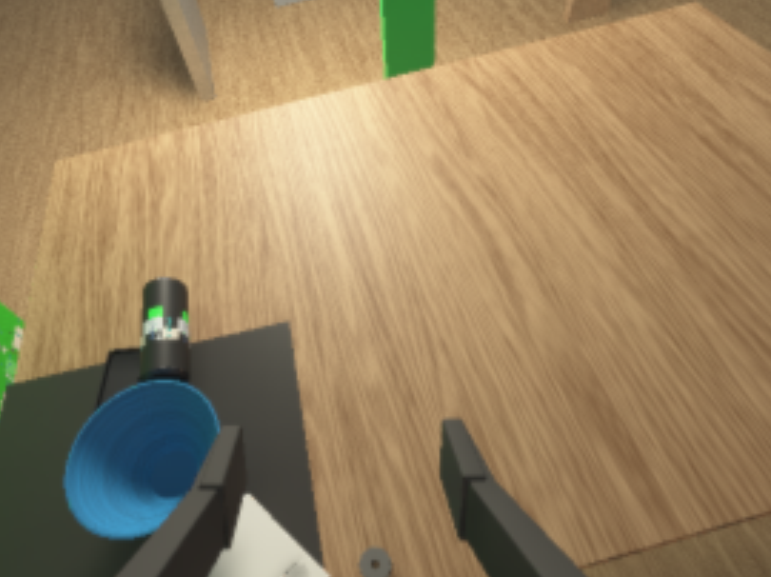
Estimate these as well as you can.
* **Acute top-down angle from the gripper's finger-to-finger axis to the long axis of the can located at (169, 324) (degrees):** 79
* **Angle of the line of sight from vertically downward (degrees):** 36
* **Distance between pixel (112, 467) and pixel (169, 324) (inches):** 6
